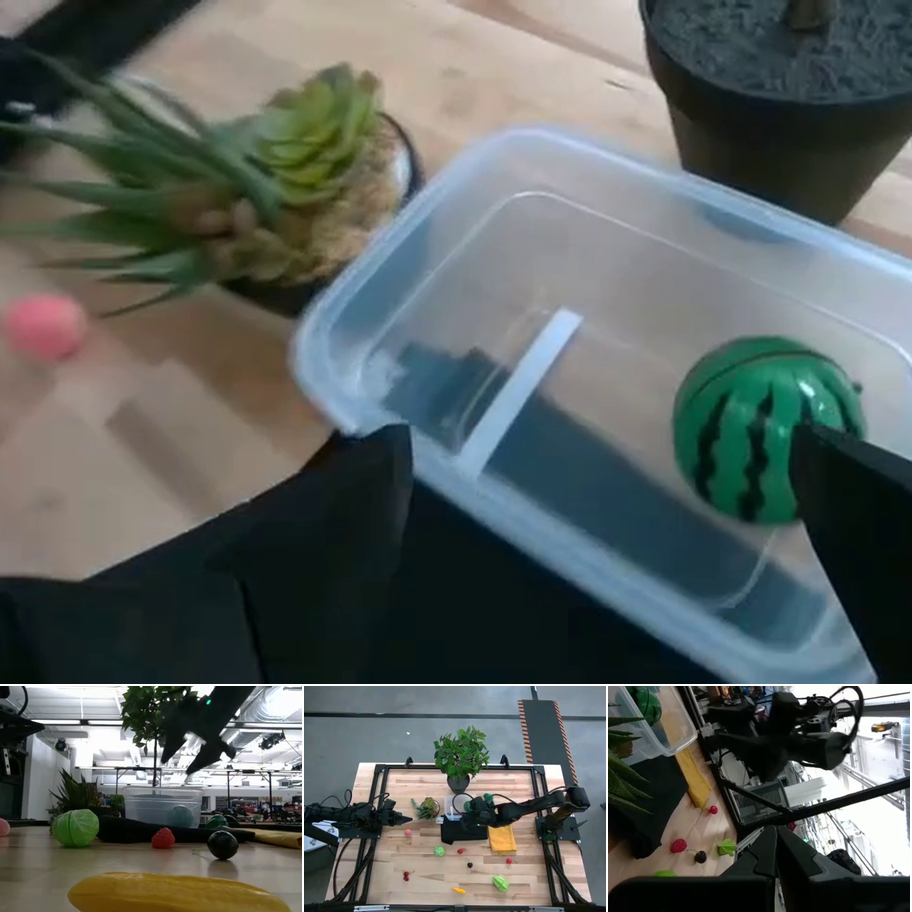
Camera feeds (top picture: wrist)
Operator: Is the large pot located at (814, 76) on the left or right of the gripper as seen in the photo?
Robot: right
Operator: Is the single striped watermelon ball located at (764, 428) on the left or right of the gripper as seen in the photo?
Robot: right
Operator: how far forward along the gripper's pointing direction is the large pot located at (814, 76) relative to the finger tips
Robot: 13.5 cm
Operator: How far is the single striped watermelon ball located at (764, 428) beyond where the jaws currently end, along the gripper axis?
Robot: 6.3 cm
